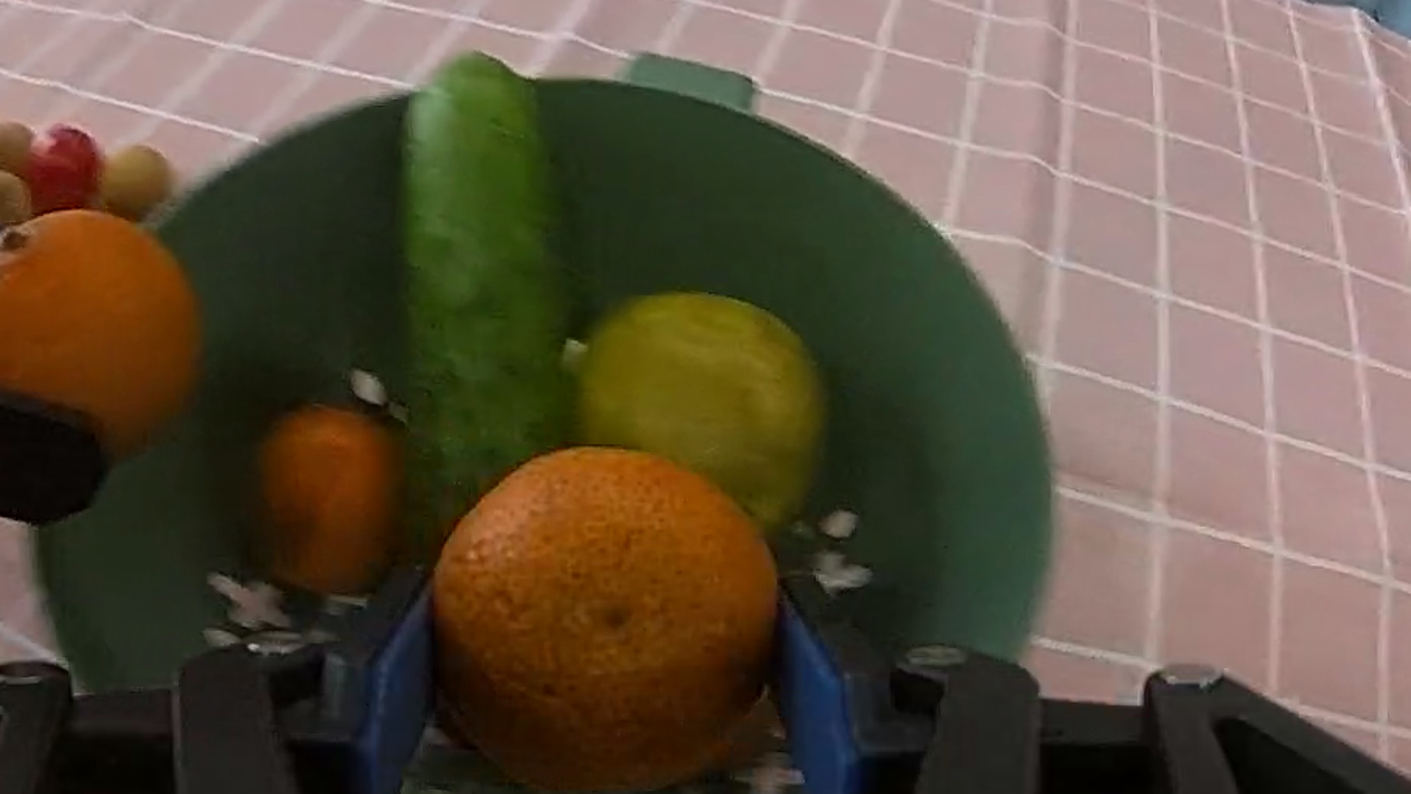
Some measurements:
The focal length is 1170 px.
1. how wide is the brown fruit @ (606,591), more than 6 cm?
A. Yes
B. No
B
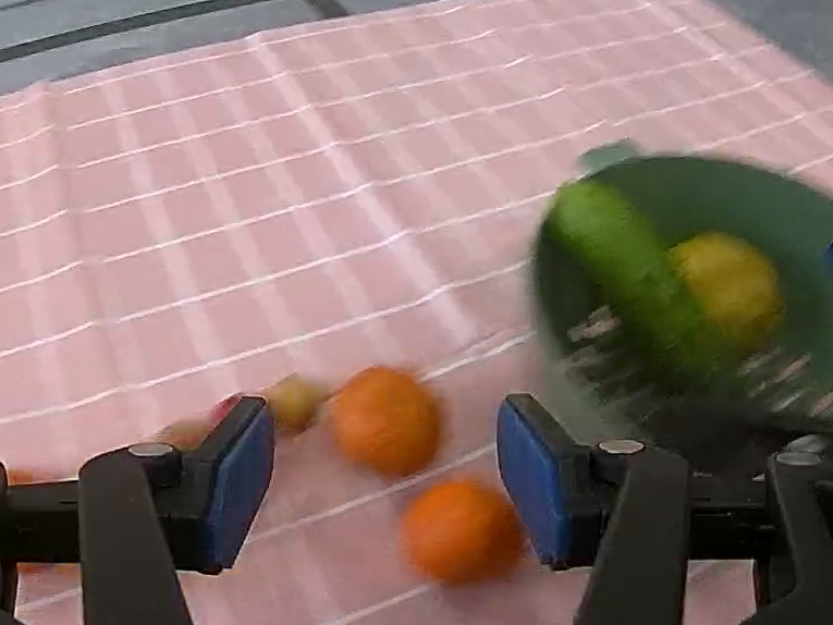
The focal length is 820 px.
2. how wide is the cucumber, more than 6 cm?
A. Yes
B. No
B
